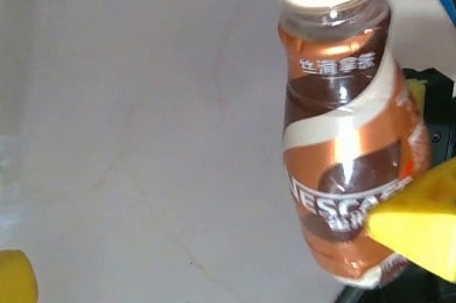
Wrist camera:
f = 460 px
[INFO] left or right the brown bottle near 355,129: Right.
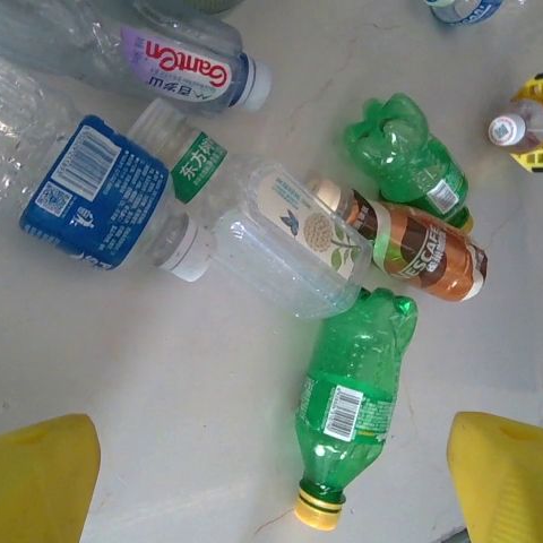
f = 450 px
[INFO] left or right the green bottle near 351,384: Right.
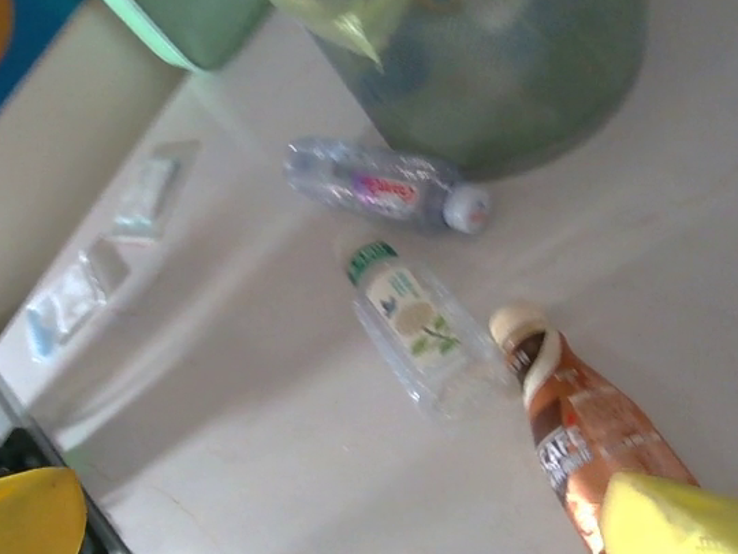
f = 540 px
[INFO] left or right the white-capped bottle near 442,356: Right.
